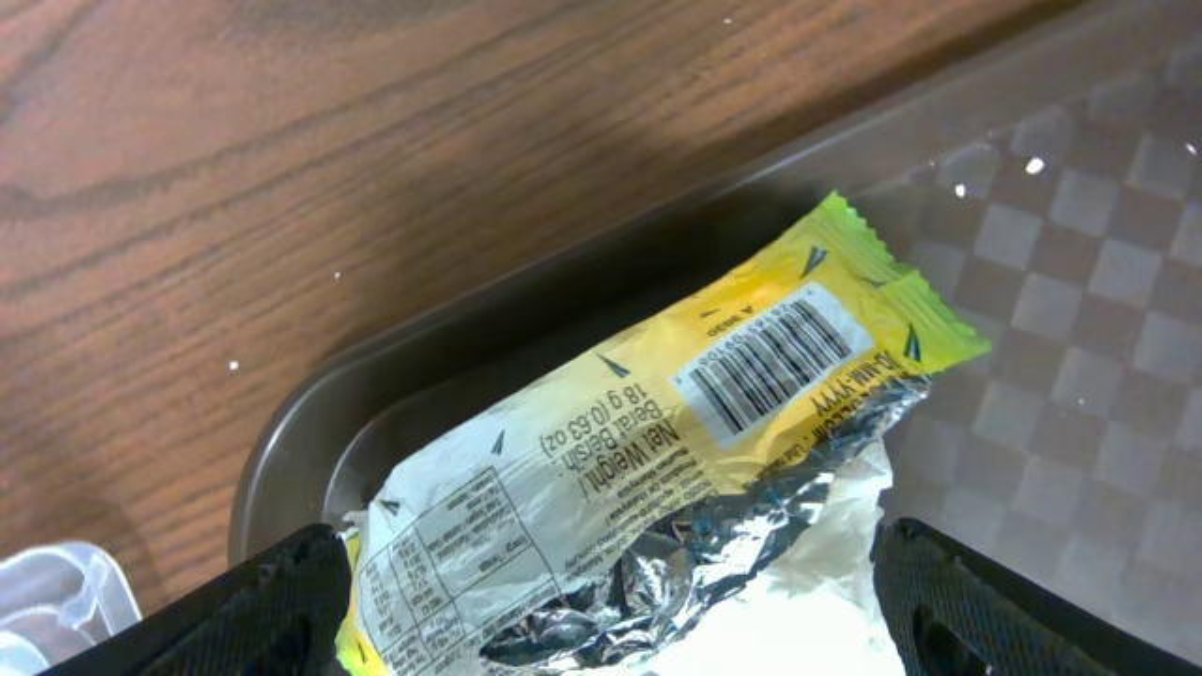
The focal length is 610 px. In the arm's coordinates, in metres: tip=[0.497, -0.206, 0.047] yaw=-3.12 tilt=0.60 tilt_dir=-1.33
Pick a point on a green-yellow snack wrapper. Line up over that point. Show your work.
Green-yellow snack wrapper: at (695, 423)
Where the gripper would land: (606, 546)
Error right in the picture ≈ 0.014 m
Error up in the picture ≈ 0.021 m
Picture right, in the arm's axes = (cos(yaw), sin(yaw)) = (cos(-3.12), sin(-3.12)) = (-1.000, -0.022)
Picture up, in the arm's axes = (-sin(yaw), cos(yaw)) = (0.022, -1.000)
Move = error right × picture right + error up × picture up = 0.014 × (-1.000, -0.022) + 0.021 × (0.022, -1.000) = (-0.014, -0.021) m
Goal = tip + move = (0.497, -0.206) + (-0.014, -0.021) = (0.483, -0.227) m
Length of the move = √((-0.014)² + (-0.021)²) = 0.025 m
Lined up already (within 0.02 m)? 0.025 ≥ 0.02, so no
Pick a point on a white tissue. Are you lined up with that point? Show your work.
White tissue: at (834, 601)
Where the gripper would land: (606, 546)
Error right in the picture ≈ 0.039 m
Error up in the picture ≈ -0.010 m
Picture right, in the arm's axes = (cos(yaw), sin(yaw)) = (cos(-3.12), sin(-3.12)) = (-1.000, -0.022)
Picture up, in the arm's axes = (-sin(yaw), cos(yaw)) = (0.022, -1.000)
Move = error right × picture right + error up × picture up = 0.039 × (-1.000, -0.022) + (-0.010) × (0.022, -1.000) = (-0.039, 0.009) m
Goal = tip + move = (0.497, -0.206) + (-0.039, 0.009) = (0.458, -0.197) m
Length of the move = √((-0.039)² + 0.009²) = 0.040 m
Lined up (within 0.02 m)? 0.040 ≥ 0.02, so no
